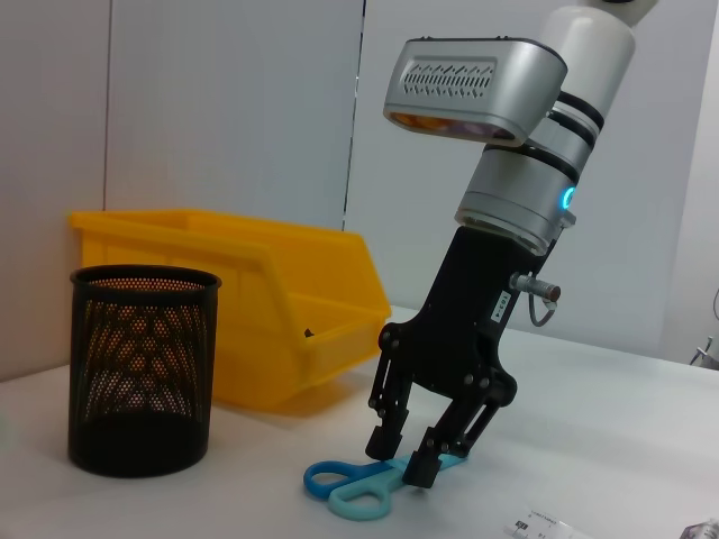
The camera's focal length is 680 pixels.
How far does the pen holder lie from the point of view of this shot?
36.1 cm.
Give the true size of the pen holder along its longest axis.
12.8 cm.
In the actual world, the yellow bin near (296, 280) is how far from the pen holder near (143, 319)?
24.0 cm.
